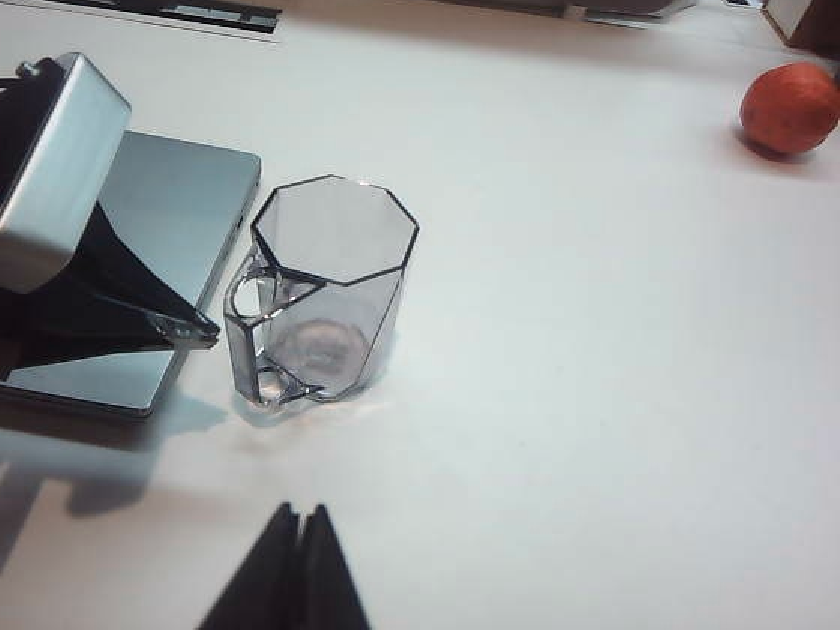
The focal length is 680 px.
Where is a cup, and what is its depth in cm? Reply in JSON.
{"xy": [311, 300], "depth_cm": 31.2}
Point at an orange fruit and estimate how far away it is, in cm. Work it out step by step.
Location: (791, 104)
Edge pixels: (790, 65), (790, 152)
Size in the image = 152 - 65 = 87 px
True size ≈ 7.4 cm
Depth = focal length * true size / size in the image = 680 * 7.4 / 87 = 57.8 cm
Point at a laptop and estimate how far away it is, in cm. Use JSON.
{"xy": [174, 198], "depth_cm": 45.4}
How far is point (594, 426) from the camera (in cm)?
38.5
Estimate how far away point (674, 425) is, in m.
0.392
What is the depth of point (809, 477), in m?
0.377
